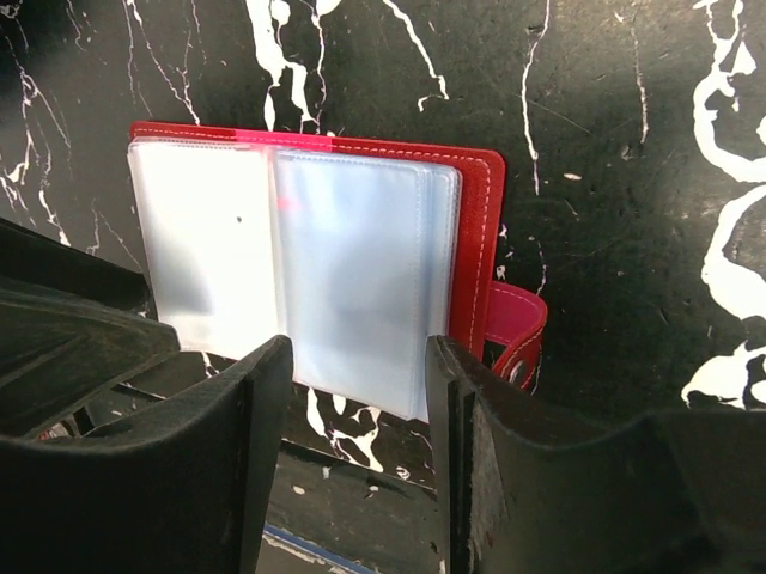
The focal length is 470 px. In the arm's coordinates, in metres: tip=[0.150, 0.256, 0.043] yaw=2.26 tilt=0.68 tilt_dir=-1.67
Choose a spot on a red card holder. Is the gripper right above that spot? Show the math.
Red card holder: at (491, 310)
Spot straight below the gripper: (386, 320)
Gap right in the picture ≈ 0.034 m
Gap up in the picture ≈ 0.010 m
Picture right, in the arm's axes = (cos(yaw), sin(yaw)) = (cos(2.26), sin(2.26)) = (-0.636, 0.772)
Picture up, in the arm's axes = (-sin(yaw), cos(yaw)) = (-0.772, -0.636)
Move = gap right · picture right + gap up · picture up = 0.034 · (-0.636, 0.772) + 0.010 · (-0.772, -0.636) = (-0.029, 0.020) m
Target = tip + move = (0.150, 0.256) + (-0.029, 0.020) = (0.121, 0.276) m
Distance to move = √((-0.029)² + 0.020²) = 0.035 m
Lined up (within 0.02 m)? 0.035 ≥ 0.02, so no
